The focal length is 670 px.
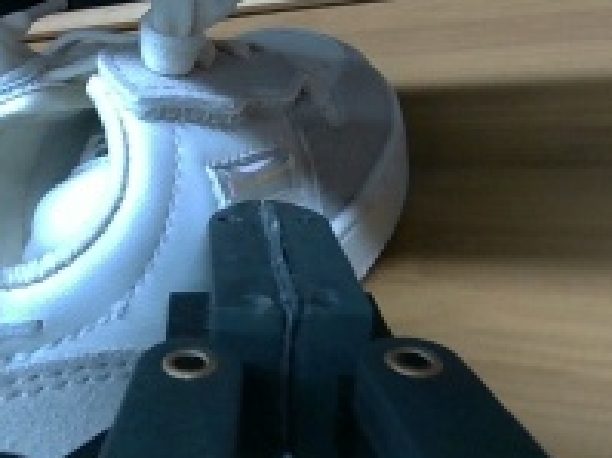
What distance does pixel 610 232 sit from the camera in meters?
0.153

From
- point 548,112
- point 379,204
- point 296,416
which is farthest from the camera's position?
point 548,112

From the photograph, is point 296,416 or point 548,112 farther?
point 548,112

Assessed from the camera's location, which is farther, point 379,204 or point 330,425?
point 379,204

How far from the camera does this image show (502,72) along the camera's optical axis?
208mm

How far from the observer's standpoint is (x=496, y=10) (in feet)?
0.774

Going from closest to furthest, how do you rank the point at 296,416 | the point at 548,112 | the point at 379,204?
the point at 296,416
the point at 379,204
the point at 548,112

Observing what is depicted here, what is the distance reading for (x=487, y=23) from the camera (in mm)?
232

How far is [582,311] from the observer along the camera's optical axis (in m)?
0.138

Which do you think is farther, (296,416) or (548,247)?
(548,247)

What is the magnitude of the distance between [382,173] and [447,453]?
9.1 centimetres

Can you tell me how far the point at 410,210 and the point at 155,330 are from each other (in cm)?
8.8

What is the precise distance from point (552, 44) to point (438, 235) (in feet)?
0.289

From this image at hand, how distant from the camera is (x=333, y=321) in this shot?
0.243 ft

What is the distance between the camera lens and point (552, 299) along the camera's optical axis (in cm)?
14.2

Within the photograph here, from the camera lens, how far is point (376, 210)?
14.5 centimetres

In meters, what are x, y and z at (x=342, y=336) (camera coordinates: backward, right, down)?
(-0.075, 0.004, 0.012)

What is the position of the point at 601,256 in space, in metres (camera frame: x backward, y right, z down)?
(-0.148, 0.059, 0.006)

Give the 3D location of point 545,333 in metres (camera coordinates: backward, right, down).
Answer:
(-0.136, 0.045, 0.020)

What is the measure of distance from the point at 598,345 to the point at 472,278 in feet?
0.090

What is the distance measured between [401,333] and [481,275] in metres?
0.022

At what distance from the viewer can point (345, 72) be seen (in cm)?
16.0
